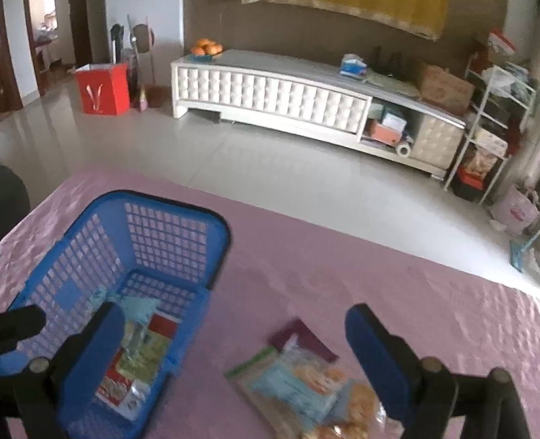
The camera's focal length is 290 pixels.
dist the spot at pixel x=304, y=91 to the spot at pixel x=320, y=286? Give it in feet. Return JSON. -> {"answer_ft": 4.1}
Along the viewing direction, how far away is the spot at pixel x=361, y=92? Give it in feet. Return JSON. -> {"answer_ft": 4.3}
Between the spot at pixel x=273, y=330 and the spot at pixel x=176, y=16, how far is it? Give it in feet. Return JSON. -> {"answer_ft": 6.4}
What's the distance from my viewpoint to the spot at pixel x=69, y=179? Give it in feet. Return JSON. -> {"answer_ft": 1.6}
